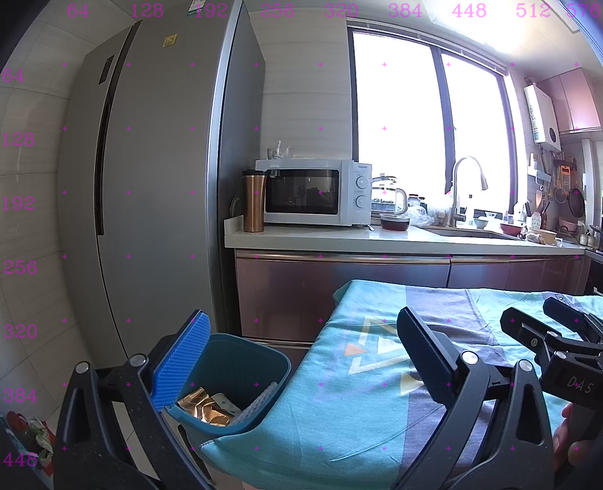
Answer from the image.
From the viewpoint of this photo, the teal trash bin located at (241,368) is 381 mm away.
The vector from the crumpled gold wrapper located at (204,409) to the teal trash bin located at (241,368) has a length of 113 mm.
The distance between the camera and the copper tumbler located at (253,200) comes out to 724 mm.
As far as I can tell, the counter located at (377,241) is 674 mm from the camera.
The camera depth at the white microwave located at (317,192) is 840 mm.
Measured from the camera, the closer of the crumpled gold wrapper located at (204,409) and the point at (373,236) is the crumpled gold wrapper located at (204,409).
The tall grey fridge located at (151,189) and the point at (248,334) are 582 mm apart.
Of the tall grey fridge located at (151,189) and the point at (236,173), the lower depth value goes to the tall grey fridge located at (151,189).
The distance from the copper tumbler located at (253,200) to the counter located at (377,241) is 407 mm.
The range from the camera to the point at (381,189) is 1082 mm.
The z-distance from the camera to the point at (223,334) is 396 mm.
